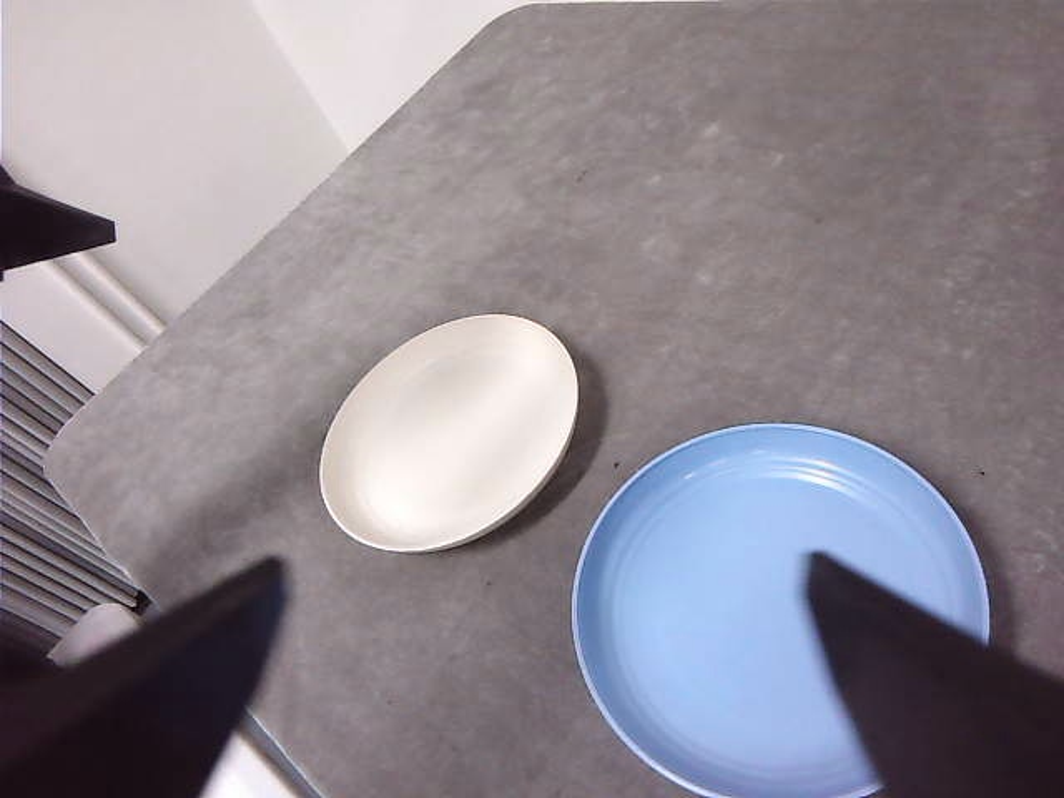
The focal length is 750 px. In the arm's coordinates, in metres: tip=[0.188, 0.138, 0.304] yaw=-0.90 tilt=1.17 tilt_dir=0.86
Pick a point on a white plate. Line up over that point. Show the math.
White plate: pixel (449, 436)
Spot straight below the gripper: below the picture
Offset right in the picture ≈ -0.182 m
Offset up in the picture ≈ 0.287 m
Picture right, in the arm's axes = (cos(yaw), sin(yaw)) = (cos(-0.90), sin(-0.90)) = (0.622, -0.783)
Picture up, in the arm's axes = (-sin(yaw), cos(yaw)) = (0.783, 0.622)
Move = offset right × picture right + offset up × picture up = -0.182 × (0.622, -0.783) + 0.287 × (0.783, 0.622) = (0.112, 0.321) m
Goal = tip + move = (0.188, 0.138) + (0.112, 0.321) = (0.300, 0.459) m
Distance to move = √(0.112² + 0.321²) = 0.340 m
Lined up before the move (within 0.02 m)? 0.340 ≥ 0.02, so no
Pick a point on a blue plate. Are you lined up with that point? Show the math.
Blue plate: pixel (704, 665)
Spot straight below the gripper: below the picture
Offset right in the picture ≈ -0.026 m
Offset up in the picture ≈ 0.100 m
Picture right, in the arm's axes = (cos(yaw), sin(yaw)) = (cos(-0.90), sin(-0.90)) = (0.622, -0.783)
Picture up, in the arm's axes = (-sin(yaw), cos(yaw)) = (0.783, 0.622)
Move = offset right × picture right + offset up × picture up = -0.026 × (0.622, -0.783) + 0.100 × (0.783, 0.622) = (0.062, 0.083) m
Goal = tip + move = (0.188, 0.138) + (0.062, 0.083) = (0.250, 0.221) m
Distance to move = √(0.062² + 0.083²) = 0.104 m
Lined up (within 0.02 m)? 0.104 ≥ 0.02, so no
